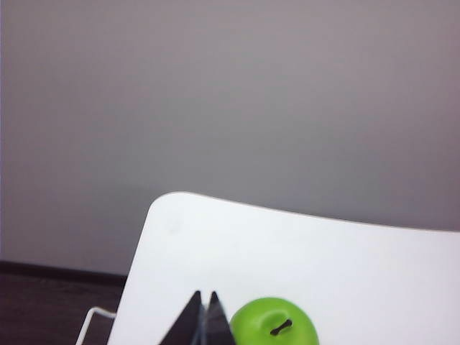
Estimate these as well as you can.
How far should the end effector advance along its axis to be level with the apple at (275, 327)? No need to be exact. 11 centimeters
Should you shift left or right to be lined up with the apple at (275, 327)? Right
